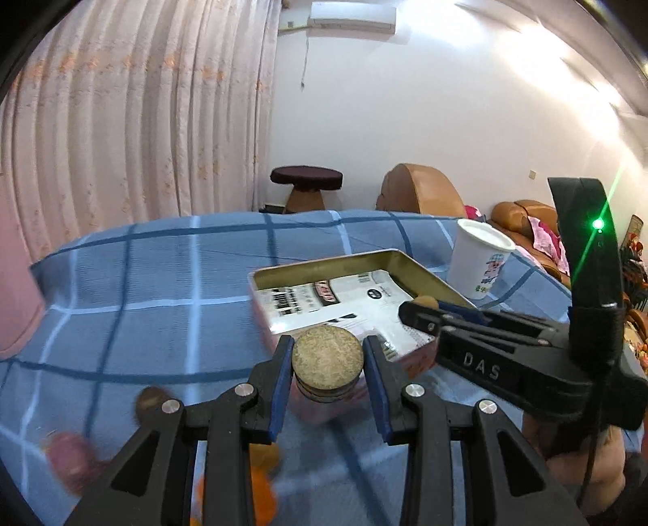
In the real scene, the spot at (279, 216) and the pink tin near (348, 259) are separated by 12.8 centimetres, point to point.
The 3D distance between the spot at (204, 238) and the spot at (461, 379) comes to 34.2 centimetres.
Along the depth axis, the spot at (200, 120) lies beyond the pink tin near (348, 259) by 89.2 centimetres.
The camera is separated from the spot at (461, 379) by 20.4 centimetres.
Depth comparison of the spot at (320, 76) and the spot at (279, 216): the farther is the spot at (320, 76).
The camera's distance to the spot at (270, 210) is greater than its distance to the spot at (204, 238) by 221.6 centimetres.
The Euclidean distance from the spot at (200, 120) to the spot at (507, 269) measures 170.1 centimetres.
